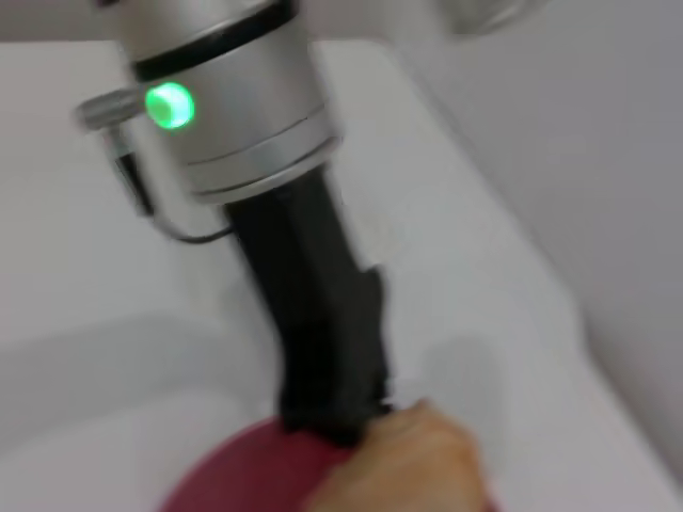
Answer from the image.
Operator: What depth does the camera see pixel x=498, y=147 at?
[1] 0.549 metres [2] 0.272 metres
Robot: [1]
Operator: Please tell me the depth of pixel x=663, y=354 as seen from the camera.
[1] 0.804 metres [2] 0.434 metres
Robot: [2]
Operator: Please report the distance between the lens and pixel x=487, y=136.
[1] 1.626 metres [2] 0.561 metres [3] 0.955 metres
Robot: [2]
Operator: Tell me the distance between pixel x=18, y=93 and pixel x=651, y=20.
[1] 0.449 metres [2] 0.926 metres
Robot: [1]
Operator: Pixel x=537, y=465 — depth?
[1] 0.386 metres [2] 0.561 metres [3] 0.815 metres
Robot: [1]
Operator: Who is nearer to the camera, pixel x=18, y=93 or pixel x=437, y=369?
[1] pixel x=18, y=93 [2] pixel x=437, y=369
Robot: [2]
